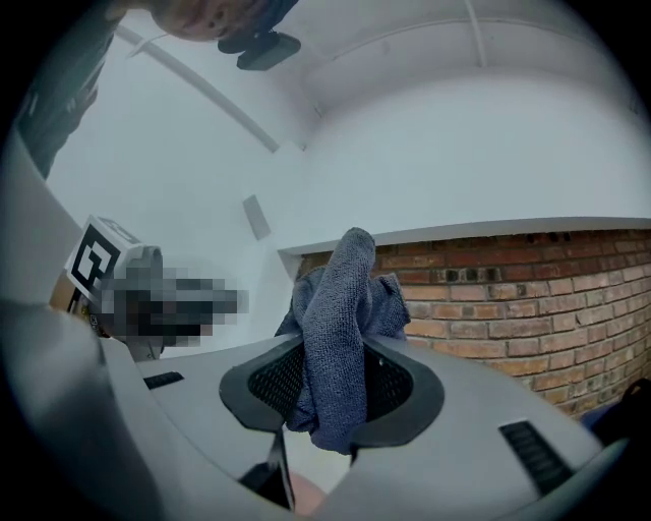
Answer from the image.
From this vantage point, how far off is pixel x=344, y=308?
[A] 4cm
[B] 1cm
[C] 2cm
[D] 9cm
[D] 9cm
Is it more than 20cm from the camera to the cloth located at x=341, y=306?
[A] No
[B] Yes
[A] No
What's the depth of pixel x=310, y=117 in this frame?
[A] 127cm
[B] 27cm
[C] 276cm
[D] 58cm
[A] 127cm
Say how far the cloth located at x=341, y=306 is from pixel x=324, y=254.
[A] 357cm
[B] 123cm
[C] 73cm
[D] 210cm
[C] 73cm
